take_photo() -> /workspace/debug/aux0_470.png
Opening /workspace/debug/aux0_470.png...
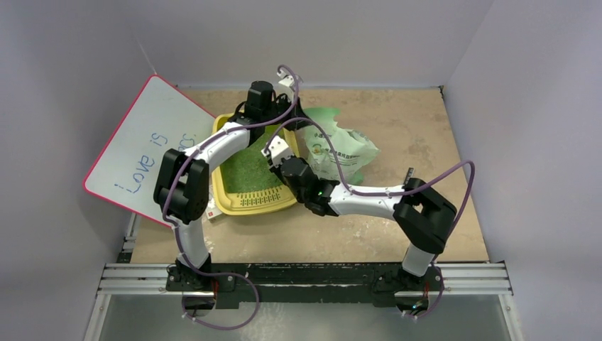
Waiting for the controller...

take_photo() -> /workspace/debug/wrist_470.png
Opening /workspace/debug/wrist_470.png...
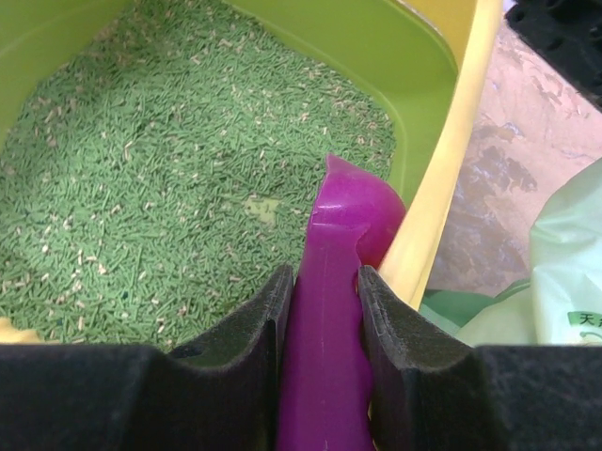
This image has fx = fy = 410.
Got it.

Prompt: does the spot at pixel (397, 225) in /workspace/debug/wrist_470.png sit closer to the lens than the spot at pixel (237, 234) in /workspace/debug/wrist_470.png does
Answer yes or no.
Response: Yes

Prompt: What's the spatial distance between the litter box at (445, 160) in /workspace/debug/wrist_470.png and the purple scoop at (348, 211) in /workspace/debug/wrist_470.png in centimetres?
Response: That's roughly 4.6 cm.

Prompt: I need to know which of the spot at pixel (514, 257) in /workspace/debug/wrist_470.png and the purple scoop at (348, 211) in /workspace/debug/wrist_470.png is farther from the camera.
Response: The spot at pixel (514, 257) in /workspace/debug/wrist_470.png sits farther back.

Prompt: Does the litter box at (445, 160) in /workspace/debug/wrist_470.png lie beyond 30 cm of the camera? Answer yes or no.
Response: No

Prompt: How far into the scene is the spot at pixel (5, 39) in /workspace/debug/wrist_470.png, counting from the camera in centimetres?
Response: I'd say 25.0 cm.

